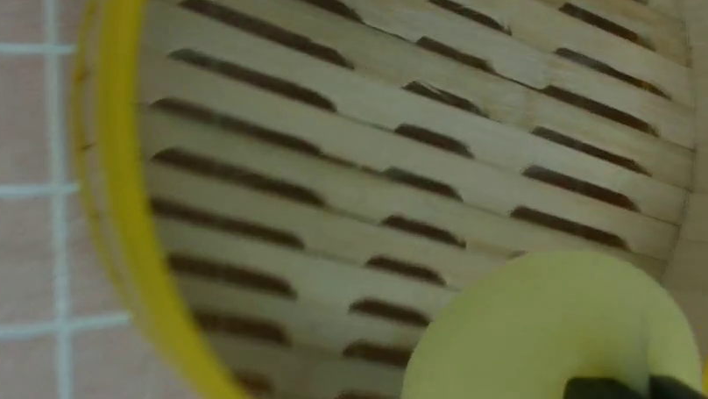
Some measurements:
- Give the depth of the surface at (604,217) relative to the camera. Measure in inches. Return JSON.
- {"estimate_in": 11.8}
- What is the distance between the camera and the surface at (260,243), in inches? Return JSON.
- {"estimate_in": 9.2}
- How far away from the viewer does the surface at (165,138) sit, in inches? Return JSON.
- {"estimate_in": 8.8}
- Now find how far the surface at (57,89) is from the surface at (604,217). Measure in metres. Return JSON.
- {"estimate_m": 0.196}
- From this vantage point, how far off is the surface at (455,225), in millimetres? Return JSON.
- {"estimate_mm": 269}
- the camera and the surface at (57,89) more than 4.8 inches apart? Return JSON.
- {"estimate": true}
